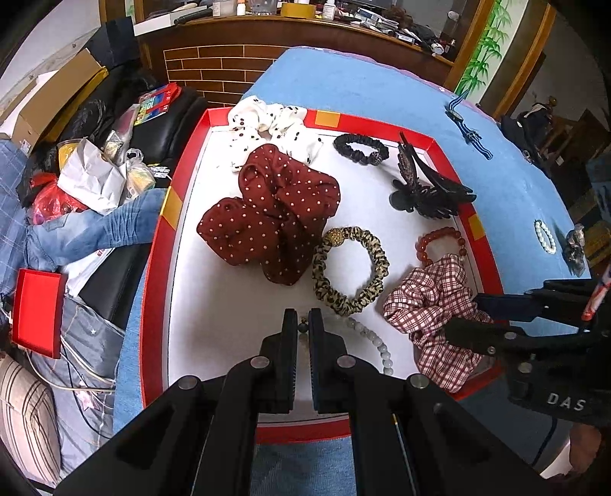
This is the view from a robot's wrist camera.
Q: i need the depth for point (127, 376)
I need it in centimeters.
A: 11.3 cm.
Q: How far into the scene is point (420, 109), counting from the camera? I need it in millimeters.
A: 336 mm.
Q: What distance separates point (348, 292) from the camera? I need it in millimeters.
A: 153 mm.
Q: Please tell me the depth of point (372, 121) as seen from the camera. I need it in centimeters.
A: 21.8 cm.
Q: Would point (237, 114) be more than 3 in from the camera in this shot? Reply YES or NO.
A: YES.
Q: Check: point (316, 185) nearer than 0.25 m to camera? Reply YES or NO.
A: YES.
